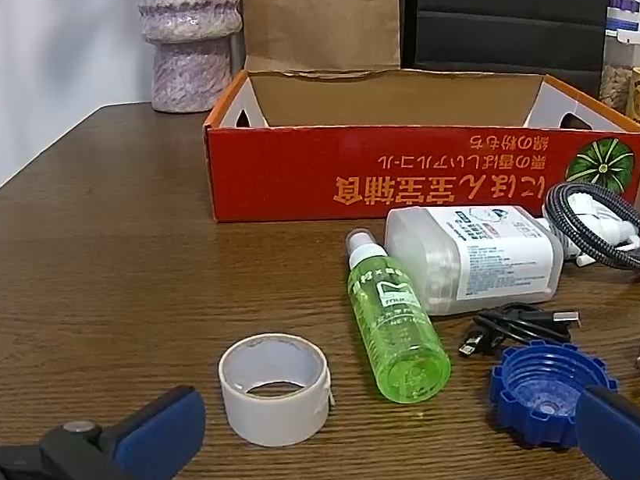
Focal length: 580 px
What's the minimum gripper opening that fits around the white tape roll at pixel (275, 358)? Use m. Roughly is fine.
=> 0.04m.
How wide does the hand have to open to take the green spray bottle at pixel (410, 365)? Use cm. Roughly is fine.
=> 3cm.
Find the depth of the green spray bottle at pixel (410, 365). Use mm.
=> 238mm.
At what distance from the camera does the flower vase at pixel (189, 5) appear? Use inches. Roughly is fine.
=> 24in.
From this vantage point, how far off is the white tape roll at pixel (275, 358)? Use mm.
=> 246mm.
